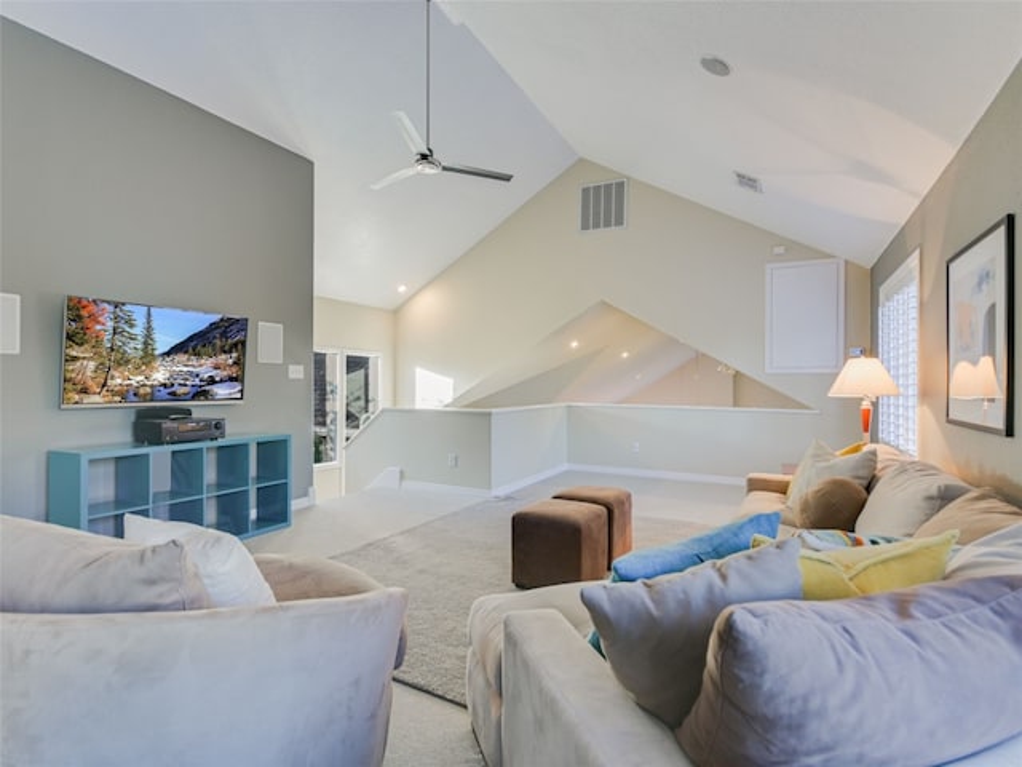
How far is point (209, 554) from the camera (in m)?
1.291
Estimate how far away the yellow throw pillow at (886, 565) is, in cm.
105.4
